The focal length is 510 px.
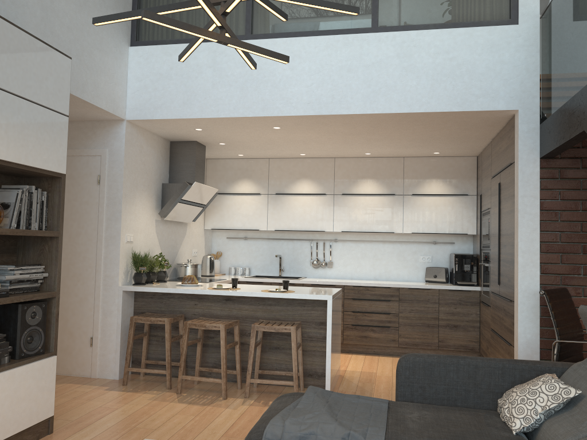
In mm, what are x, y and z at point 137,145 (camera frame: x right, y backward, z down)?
(-1529, -4994, -729)

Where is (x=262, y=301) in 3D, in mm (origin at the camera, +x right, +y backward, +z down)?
(-285, -4640, 740)

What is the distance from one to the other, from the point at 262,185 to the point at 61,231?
3.50 metres

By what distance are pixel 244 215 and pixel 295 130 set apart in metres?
1.96

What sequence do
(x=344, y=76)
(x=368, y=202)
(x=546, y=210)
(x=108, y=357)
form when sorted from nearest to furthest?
1. (x=546, y=210)
2. (x=344, y=76)
3. (x=108, y=357)
4. (x=368, y=202)

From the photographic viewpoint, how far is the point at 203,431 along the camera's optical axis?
3.40 m

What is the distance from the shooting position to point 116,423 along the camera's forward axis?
138 inches

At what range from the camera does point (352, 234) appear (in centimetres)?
668

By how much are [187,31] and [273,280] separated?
4.69m

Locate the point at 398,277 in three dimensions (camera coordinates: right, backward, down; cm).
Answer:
(135, -654, 74)

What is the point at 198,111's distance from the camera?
4626 millimetres

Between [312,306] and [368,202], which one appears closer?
[312,306]

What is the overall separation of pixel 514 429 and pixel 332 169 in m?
4.42

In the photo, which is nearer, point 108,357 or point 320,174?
point 108,357

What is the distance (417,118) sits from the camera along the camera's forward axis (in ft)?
14.6

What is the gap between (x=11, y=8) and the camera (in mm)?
3339

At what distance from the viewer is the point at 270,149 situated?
19.8 feet

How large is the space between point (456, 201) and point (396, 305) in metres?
1.45

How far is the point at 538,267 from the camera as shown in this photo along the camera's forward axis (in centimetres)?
399

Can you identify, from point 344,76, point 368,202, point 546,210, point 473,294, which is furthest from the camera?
point 368,202

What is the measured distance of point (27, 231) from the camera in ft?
10.0

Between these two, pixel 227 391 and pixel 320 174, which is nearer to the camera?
pixel 227 391

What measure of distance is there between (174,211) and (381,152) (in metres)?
2.49
